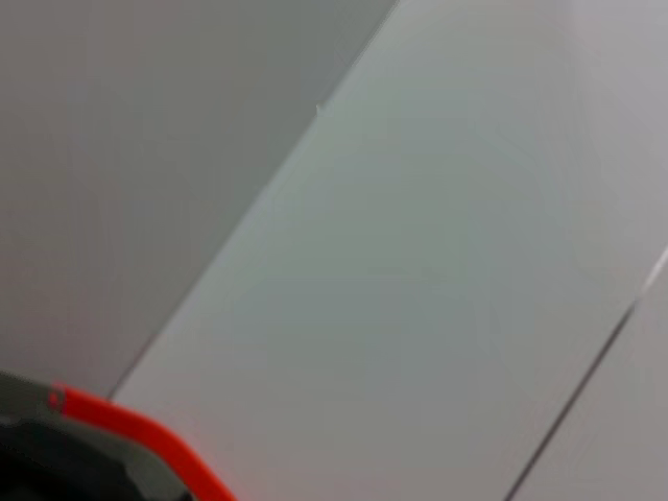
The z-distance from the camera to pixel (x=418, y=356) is 556 mm.
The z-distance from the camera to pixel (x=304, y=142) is 739 mm.
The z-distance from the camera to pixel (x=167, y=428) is 647 mm.
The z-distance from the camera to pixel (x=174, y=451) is 628 mm.
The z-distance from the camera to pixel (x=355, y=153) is 698 mm.
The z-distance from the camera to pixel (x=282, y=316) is 649 mm.
